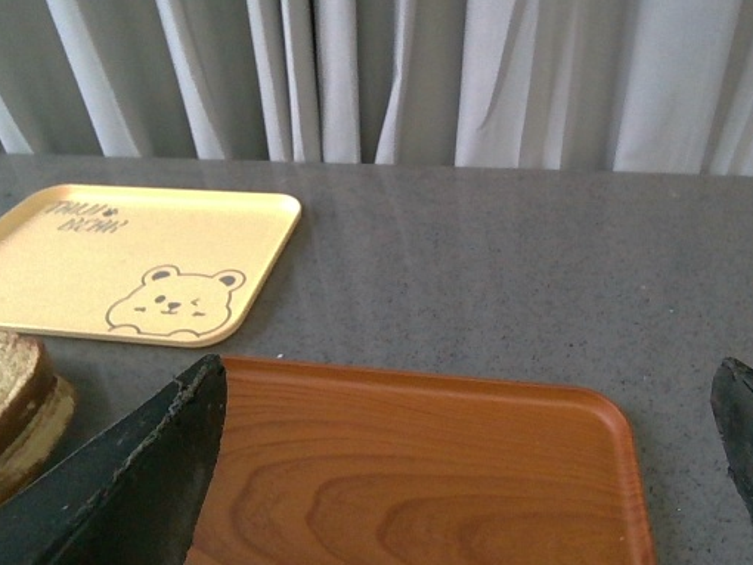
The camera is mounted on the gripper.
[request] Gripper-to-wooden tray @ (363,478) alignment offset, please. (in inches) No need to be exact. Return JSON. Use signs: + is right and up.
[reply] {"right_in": -2, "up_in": -9}
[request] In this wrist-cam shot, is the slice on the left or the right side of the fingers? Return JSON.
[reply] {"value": "left"}
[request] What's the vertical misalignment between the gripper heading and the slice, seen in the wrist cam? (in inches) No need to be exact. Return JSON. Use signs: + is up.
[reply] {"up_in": -6}
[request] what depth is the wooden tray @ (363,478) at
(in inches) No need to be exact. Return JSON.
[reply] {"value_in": 14}
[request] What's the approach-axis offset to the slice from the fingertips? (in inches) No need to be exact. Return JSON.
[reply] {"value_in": 6}
